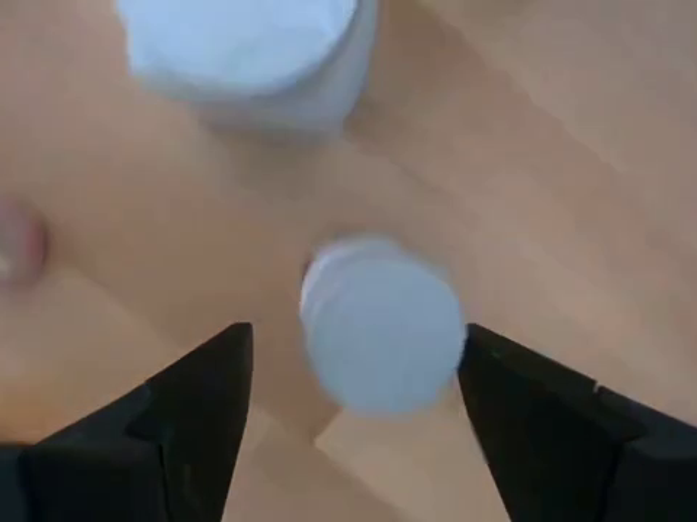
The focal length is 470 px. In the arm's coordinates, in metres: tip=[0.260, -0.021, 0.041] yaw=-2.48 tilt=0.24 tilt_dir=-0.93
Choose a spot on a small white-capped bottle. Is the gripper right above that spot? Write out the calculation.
Small white-capped bottle: pixel (381, 326)
Spot straight below the gripper: (361, 340)
Offset right in the picture ~ 0.002 m
Offset up in the picture ~ 0.009 m
Picture right, in the arm's axes = (cos(yaw), sin(yaw)) = (cos(-2.48), sin(-2.48)) = (-0.789, -0.614)
Picture up, in the arm's axes = (-sin(yaw), cos(yaw)) = (0.614, -0.789)
Move = offset right * picture right + offset up * picture up = 0.002 * (-0.789, -0.614) + 0.009 * (0.614, -0.789) = (0.004, -0.008) m
Target = tip + move = (0.260, -0.021) + (0.004, -0.008) = (0.264, -0.029) m
Length of the move = sqrt(0.004**2 + (-0.008)**2) = 0.009 m
Lined up (within 0.02 m)? 0.009 < 0.02, so yes
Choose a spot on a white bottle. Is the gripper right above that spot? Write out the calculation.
White bottle: pixel (247, 58)
Spot straight below the gripper: (361, 340)
Offset right in the picture ~ -0.022 m
Offset up in the picture ~ 0.054 m
Picture right, in the arm's axes = (cos(yaw), sin(yaw)) = (cos(-2.48), sin(-2.48)) = (-0.789, -0.614)
Picture up, in the arm's axes = (-sin(yaw), cos(yaw)) = (0.614, -0.789)
Move = offset right * picture right + offset up * picture up = -0.022 * (-0.789, -0.614) + 0.054 * (0.614, -0.789) = (0.051, -0.029) m
Target = tip + move = (0.260, -0.021) + (0.051, -0.029) = (0.311, -0.050) m
Length of the move = sqrt(0.051**2 + (-0.029)**2) = 0.059 m
Lined up (within 0.02 m)? 0.059 >= 0.02, so no
